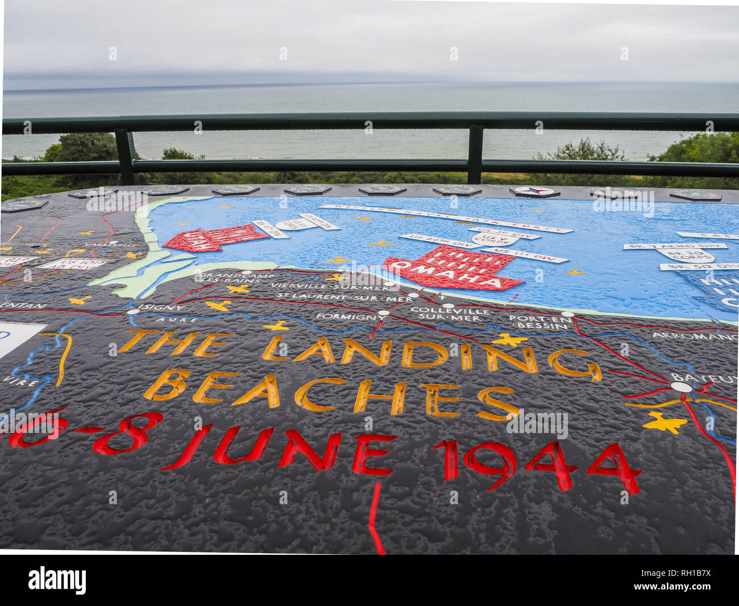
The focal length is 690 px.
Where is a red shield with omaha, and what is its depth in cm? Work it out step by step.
Pixel: (455, 269)
Opposite edges: (382, 265), (524, 281)
Apparent size = √((524 − 382)² + (281 − 265)²) = 143 px
Actual size ≈ 24.6 cm
Depth = focal length × actual size ÷ apparent size = 690 × 24.6 ÷ 143 = 118.7 cm
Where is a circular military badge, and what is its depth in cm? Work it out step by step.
Pixel: (307, 189)
Opposite edges: (285, 190), (330, 189)
Apparent size = √((330 − 285)² + (190 − 189)²) = 45 px
Actual size ≈ 11.6 cm
Depth = focal length × actual size ÷ apparent size = 690 × 11.6 ÷ 45 = 177.9 cm
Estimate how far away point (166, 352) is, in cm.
94.4
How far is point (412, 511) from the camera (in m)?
0.718
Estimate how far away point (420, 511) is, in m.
0.717
